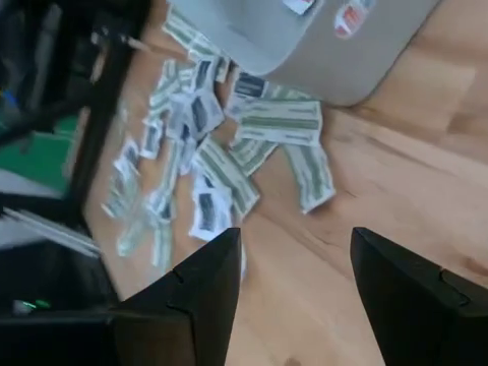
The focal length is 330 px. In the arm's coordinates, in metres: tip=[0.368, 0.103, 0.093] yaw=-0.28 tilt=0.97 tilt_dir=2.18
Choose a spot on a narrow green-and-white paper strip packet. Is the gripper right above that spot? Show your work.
Narrow green-and-white paper strip packet: pixel (307, 157)
Going straight down, the gripper lands at: (430, 241)
Offset right in the picture ≈ -0.079 m
Offset up in the picture ≈ 0.060 m
Picture right, in the arm's axes = (cos(yaw), sin(yaw)) = (cos(-0.28), sin(-0.28)) = (0.961, -0.276)
Picture up, in the arm's axes = (-sin(yaw), cos(yaw)) = (0.276, 0.961)
Move = offset right × picture right + offset up × picture up = -0.079 × (0.961, -0.276) + 0.060 × (0.276, 0.961) = (-0.059, 0.079) m
Target = tip + move = (0.368, 0.103) + (-0.059, 0.079) = (0.309, 0.182) m
Distance to move = √((-0.059)² + 0.079²) = 0.099 m
Lined up (within 0.02 m)? 0.099 ≥ 0.02, so no
